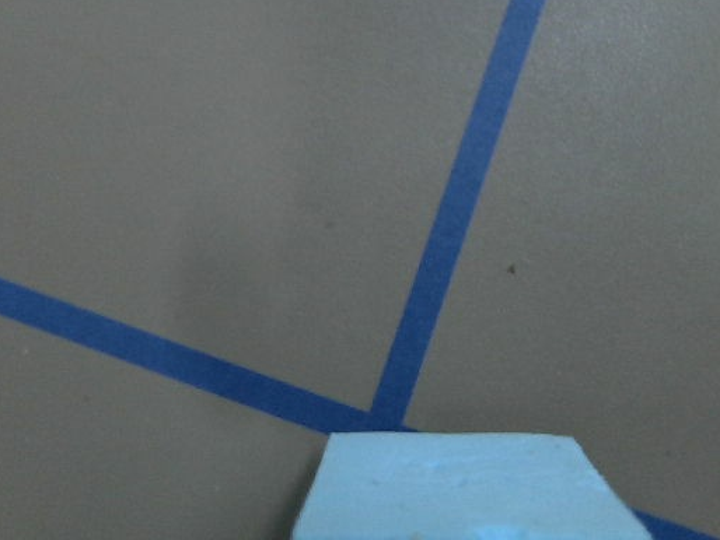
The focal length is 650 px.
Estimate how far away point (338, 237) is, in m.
0.19
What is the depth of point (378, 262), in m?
0.19
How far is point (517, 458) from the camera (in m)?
0.15
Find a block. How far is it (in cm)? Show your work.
Position in the image: (384, 484)
Endpoints: (313, 486), (608, 486)
Apparent size = 608 - 313 = 295 px
Real size ≈ 6.2 cm
Distance from the camera = focal length · real size / apparent size = 650 · 6.2 / 295 = 13.7 cm
